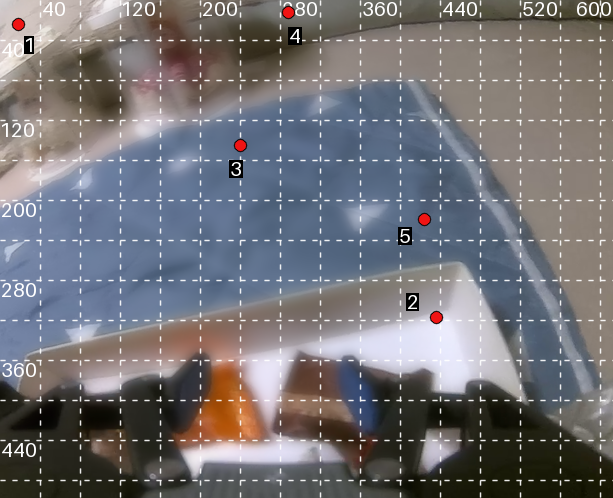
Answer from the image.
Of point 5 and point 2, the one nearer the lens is point 2.
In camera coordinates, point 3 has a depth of 402 millimeters.
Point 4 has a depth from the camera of 608 millimeters.
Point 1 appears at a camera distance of 537 millimeters.
